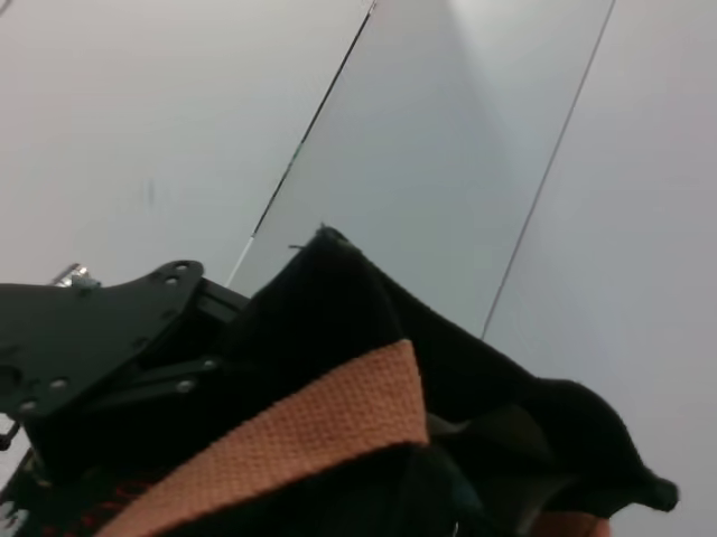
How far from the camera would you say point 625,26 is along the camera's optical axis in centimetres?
80.4

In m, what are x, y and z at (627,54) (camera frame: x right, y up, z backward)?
(0.299, 0.247, -0.783)

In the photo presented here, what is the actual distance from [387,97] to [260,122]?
19.2cm

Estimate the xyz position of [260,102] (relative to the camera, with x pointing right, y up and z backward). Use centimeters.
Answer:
(-15.6, 24.8, -100.2)

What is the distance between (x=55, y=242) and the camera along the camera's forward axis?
820 millimetres

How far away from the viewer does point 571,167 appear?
75.4 cm

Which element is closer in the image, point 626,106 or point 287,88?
point 626,106

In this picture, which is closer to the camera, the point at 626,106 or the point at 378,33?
the point at 626,106

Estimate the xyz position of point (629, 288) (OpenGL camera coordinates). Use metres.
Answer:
(0.253, -0.017, -0.658)

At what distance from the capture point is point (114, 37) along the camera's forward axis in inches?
33.26

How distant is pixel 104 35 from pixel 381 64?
38.4 centimetres

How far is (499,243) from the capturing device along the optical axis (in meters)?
0.763

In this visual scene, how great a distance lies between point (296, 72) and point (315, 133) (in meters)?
0.099

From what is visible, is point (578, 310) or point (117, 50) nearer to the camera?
point (578, 310)

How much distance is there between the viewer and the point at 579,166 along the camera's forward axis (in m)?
0.749

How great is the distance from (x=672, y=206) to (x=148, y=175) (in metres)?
0.631

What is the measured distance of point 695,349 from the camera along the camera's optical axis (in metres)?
0.599

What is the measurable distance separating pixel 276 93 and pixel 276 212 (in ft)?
0.585

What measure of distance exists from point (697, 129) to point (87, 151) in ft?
2.262

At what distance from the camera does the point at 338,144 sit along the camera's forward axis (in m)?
0.991

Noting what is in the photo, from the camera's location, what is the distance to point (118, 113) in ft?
2.815
